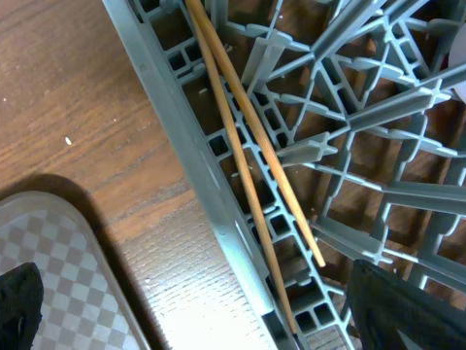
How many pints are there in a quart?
Two pints

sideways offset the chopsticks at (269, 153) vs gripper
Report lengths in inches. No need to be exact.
right by 2

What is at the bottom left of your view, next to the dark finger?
A grey object with a checkered pattern and a rounded corner

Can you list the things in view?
I can see a grey plastic rack, two wooden chopsticks, part of a grey checkered object, and dark gripper fingers, with a brown wood-grain surface underneath.

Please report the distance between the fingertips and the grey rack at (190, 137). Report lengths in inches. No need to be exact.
3

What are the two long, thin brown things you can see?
They look like a pair of wooden chopsticks.

